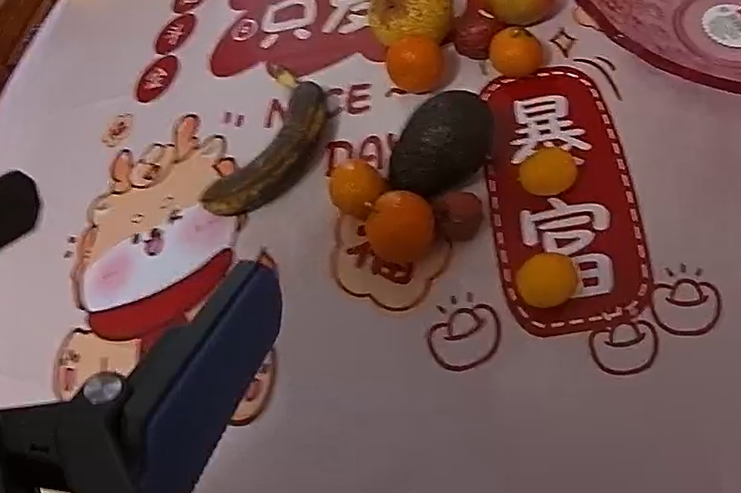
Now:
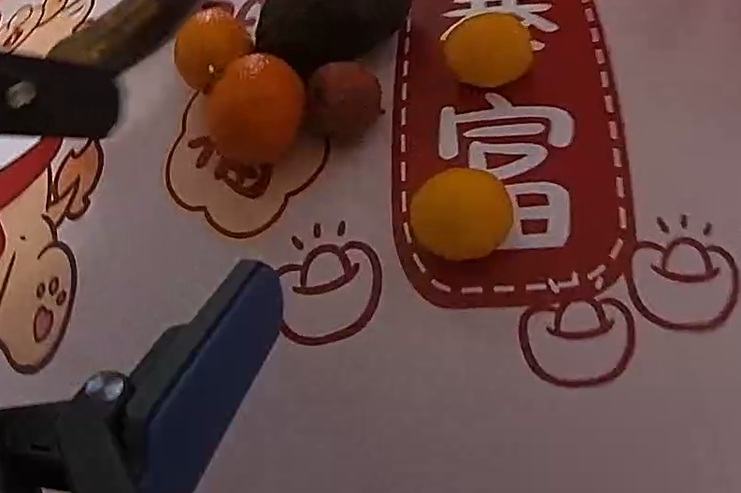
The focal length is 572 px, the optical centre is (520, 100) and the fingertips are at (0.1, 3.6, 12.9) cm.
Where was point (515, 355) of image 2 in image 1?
[588, 360]
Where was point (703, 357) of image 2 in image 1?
[703, 349]
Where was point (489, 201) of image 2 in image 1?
[560, 269]
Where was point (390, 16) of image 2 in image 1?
[480, 156]
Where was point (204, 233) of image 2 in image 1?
[372, 311]
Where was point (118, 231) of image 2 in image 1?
[302, 317]
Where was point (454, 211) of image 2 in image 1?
[540, 278]
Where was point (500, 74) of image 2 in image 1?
[557, 186]
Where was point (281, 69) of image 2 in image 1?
[414, 199]
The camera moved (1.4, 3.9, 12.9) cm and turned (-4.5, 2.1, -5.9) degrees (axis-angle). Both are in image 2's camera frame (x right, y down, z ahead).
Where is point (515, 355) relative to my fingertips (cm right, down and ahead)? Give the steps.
Match in image 1: (588, 360)
Lens distortion: too large to triangulate
Estimated depth ≈ 18.1 cm
Right of the camera ≈ -0.2 cm
Down from the camera ≈ 8.7 cm
From the fingertips = (right, down, depth) - fingertips = (-0.2, 8.7, 18.1) - (0.1, 3.6, 12.9) = (-0.3, 5.1, 5.2) cm
Between the fingers? no
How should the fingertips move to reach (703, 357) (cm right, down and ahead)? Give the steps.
Match in image 1: (703, 349)
Lens distortion: large, but it mostly cancels out here
With the camera's turn undone = (703, 349) rotated by (4.5, -2.1, 5.9) degrees = (652, 311)
Shift in x = 652 - 703 = -51 px
Pixels from centre = 652 - 520 = 132 px
Depth = (focal length × move right - pixels from centre × move ahead) / shift = (572 × 1.4 - 132 × 12.9) / (-51) = (800.8 - 1702.8) / (-51) = -902 / (-51) = 17.7 cm
Right of the camera ≈ 6.3 cm
Down from the camera ≈ 9.0 cm
From the fingertips = (right, down, depth) - fingertips = (6.3, 9.0, 17.7) - (0.1, 3.6, 12.9) = (6.2, 5.4, 4.8) cm
Between the fingers? no
